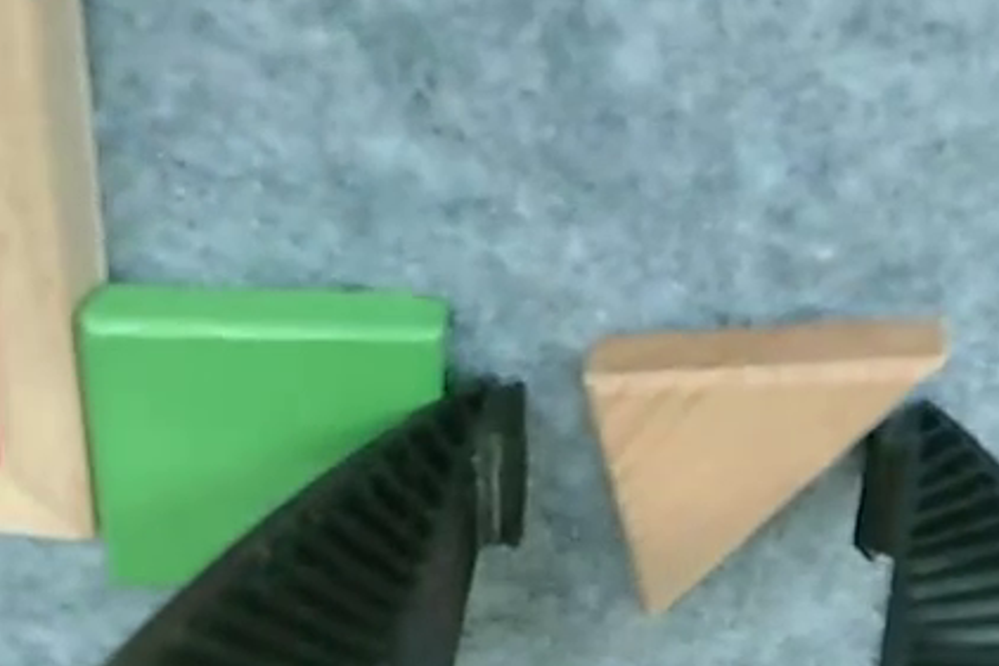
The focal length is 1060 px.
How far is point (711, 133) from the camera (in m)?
0.10
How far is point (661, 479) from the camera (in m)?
0.11
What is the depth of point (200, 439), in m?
0.11
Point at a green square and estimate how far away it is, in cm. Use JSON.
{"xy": [259, 401], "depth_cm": 10.7}
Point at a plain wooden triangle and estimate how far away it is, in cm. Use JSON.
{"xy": [718, 427], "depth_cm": 10.9}
